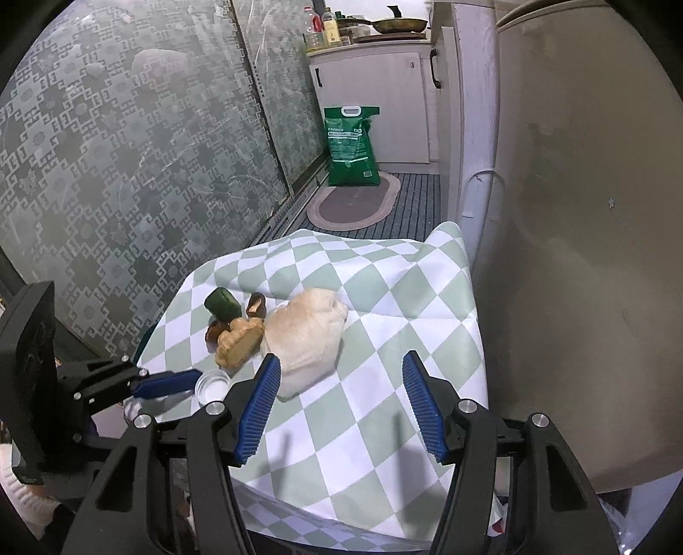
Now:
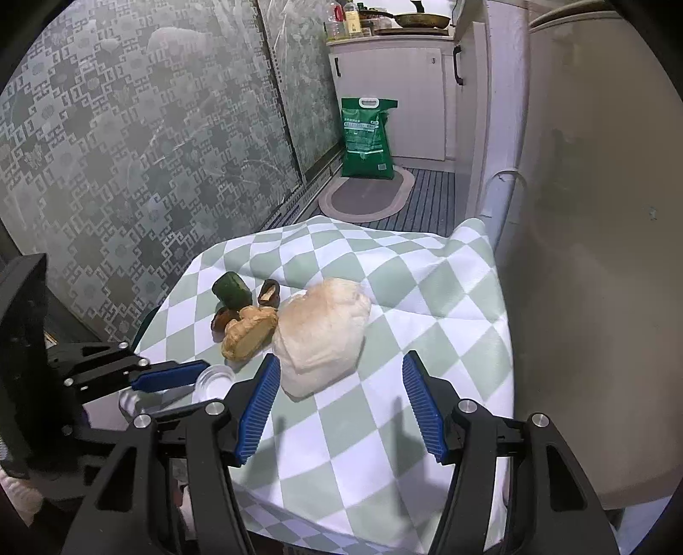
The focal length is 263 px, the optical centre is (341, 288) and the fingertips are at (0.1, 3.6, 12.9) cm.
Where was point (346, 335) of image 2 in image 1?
[324, 339]
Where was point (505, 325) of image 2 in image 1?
[474, 322]
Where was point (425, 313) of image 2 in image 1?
[398, 315]
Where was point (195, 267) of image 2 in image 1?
[188, 285]
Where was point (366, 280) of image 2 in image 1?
[342, 288]
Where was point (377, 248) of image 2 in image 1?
[354, 257]
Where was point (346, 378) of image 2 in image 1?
[327, 379]
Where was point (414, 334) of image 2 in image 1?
[388, 335]
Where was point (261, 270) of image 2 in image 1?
[248, 284]
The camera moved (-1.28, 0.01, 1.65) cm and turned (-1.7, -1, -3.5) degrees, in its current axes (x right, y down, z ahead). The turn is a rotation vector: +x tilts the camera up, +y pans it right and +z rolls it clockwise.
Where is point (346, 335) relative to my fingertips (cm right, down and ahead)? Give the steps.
Same point in image 1: (324, 339)
Lens distortion: small
Corrected for the turn = (324, 339) rotated by (1.7, 1, 3.5) degrees = (326, 330)
Parallax in x = 326 - 346 = -20 px
Pixels from centre = 326 - 341 = -15 px
Depth = (focal length * move right - pixels from centre * move ahead) / parallax = (263 * (-1.28) - (-15) * 1.65) / (-20) = (-336.64 - (-24.75)) / (-20) = -311.89 / (-20) = 15.6 cm
Right of the camera = (x - centre x) * depth / focal length = (346 - 341) * 15.6 / 263 = 0.3 cm
Down from the camera = (y - centre y) * depth / focal length = (335 - 288) * 15.6 / 263 = 2.8 cm
Offset = (right, down, depth) - fingertips = (0.3, 2.8, 15.6) - (0.1, 3.6, 12.9) = (0.2, -0.8, 2.7) cm
Between the fingers? no
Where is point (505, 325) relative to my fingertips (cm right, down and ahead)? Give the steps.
Same point in image 1: (474, 322)
Lens distortion: too large to triangulate
Depth by eye ~ 13.9 cm
Right of the camera ~ 10.2 cm
Down from the camera ~ 2.4 cm
Offset = (right, down, depth) - fingertips = (10.2, 2.4, 13.9) - (0.1, 3.6, 12.9) = (10.1, -1.2, 1.0) cm
Between the fingers? no
